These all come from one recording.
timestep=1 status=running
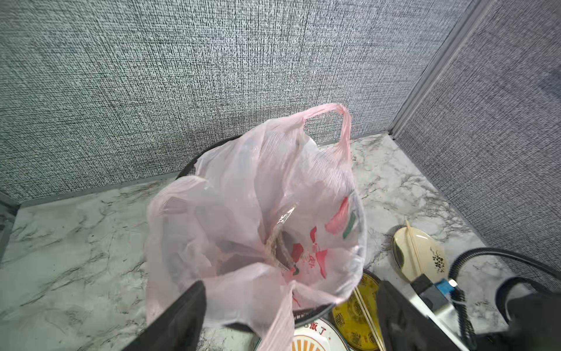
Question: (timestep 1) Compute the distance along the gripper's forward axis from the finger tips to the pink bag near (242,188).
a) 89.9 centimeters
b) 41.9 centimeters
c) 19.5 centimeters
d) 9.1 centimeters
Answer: c) 19.5 centimeters

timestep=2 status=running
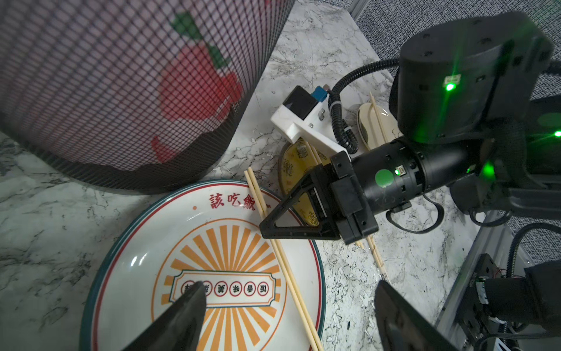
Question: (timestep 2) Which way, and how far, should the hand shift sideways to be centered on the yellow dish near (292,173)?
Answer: right 0.7 centimeters

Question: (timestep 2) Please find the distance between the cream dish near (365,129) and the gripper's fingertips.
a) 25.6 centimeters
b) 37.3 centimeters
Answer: b) 37.3 centimeters

